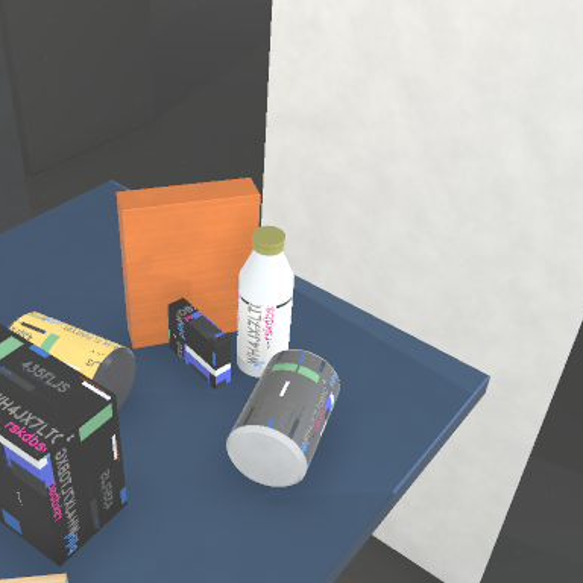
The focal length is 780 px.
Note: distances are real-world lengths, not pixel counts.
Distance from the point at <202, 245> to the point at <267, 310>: 9.3 cm
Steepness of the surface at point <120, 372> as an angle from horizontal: 90°
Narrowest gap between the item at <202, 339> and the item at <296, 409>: 4.0 cm
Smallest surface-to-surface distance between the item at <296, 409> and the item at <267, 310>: 2.3 cm
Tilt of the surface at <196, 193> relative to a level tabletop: 1°
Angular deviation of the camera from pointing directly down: 51°
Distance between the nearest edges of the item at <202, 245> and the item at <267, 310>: 2.3 cm
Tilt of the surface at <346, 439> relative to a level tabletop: 0°
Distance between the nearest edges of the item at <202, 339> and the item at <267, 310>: 1.9 cm
